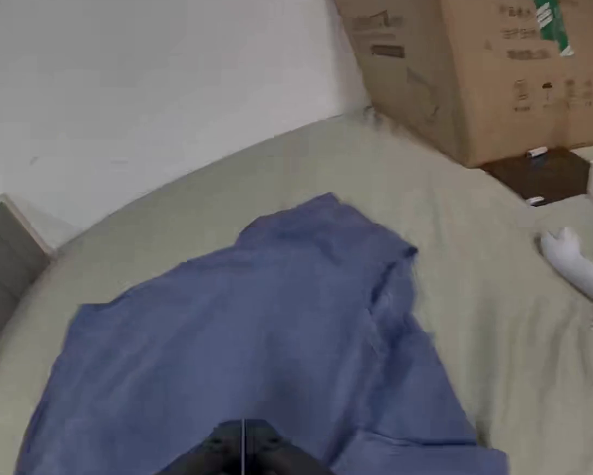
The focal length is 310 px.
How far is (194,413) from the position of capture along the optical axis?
0.977 feet

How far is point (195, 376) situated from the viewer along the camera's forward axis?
342mm

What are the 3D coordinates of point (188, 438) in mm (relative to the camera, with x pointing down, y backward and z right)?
(219, -273, -113)

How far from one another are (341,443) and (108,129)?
46.07 inches

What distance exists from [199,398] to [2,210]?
4.387ft

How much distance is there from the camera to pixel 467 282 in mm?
350

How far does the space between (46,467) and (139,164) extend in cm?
103.1

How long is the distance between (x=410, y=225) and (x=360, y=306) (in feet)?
0.58

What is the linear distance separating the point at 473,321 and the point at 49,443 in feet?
2.04

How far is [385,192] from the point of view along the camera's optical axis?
55.9 cm

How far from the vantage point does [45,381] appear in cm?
42.8

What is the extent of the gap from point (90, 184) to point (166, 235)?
24.26 inches

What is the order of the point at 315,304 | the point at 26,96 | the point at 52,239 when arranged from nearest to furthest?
the point at 315,304, the point at 26,96, the point at 52,239

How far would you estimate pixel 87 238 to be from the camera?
40.72 inches

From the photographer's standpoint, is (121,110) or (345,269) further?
(121,110)

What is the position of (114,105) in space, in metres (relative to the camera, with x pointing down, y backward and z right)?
(-0.498, -0.911, -0.607)

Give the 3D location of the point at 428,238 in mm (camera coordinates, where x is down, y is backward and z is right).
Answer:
(-5, -432, 192)

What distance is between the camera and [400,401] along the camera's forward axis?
25.6cm

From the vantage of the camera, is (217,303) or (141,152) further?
(141,152)

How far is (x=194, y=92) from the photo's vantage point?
951mm

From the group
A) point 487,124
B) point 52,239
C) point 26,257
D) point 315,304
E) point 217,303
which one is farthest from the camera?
point 52,239

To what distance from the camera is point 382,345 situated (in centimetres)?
31.3

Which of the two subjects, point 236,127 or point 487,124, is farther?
point 236,127
